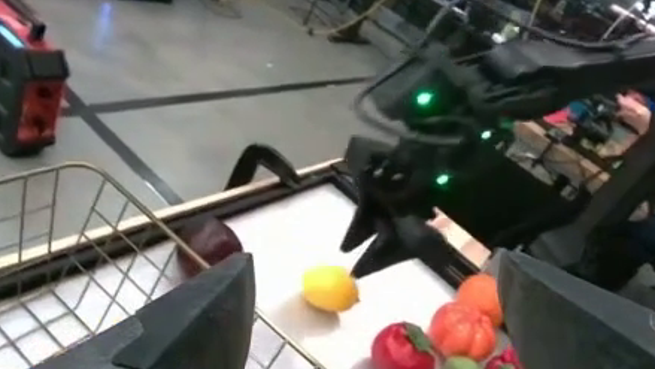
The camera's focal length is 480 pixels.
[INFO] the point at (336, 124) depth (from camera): 324.3 cm
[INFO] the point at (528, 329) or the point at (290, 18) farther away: the point at (290, 18)
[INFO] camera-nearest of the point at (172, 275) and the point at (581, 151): the point at (172, 275)
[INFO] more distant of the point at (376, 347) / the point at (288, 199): the point at (288, 199)
